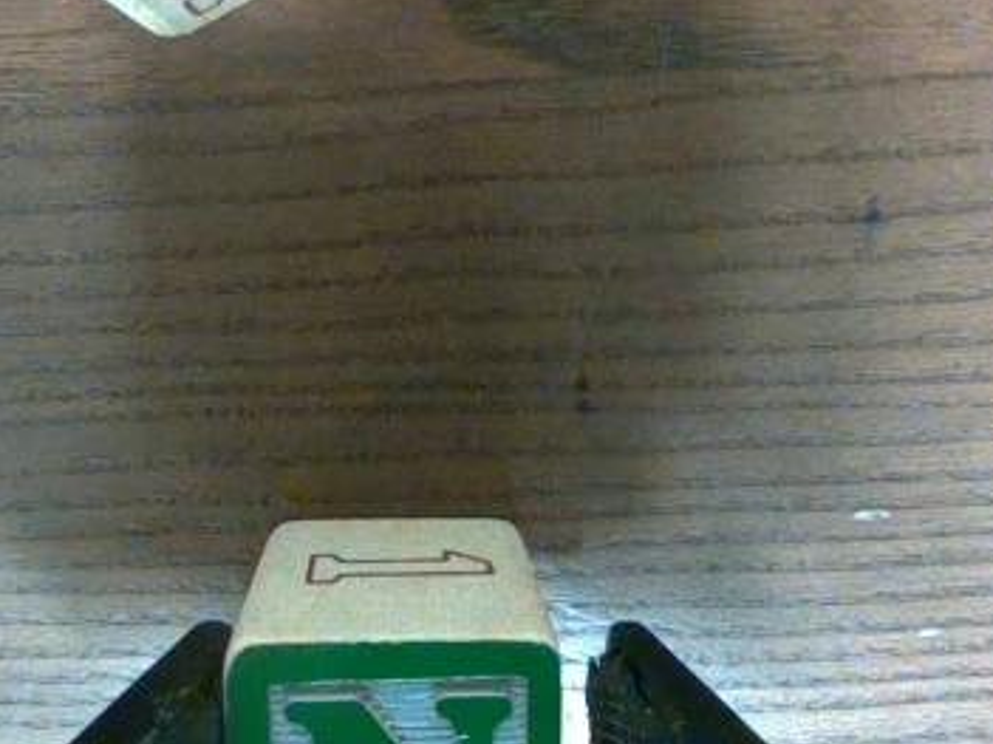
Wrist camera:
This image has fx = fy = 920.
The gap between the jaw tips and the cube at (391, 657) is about 2 cm.
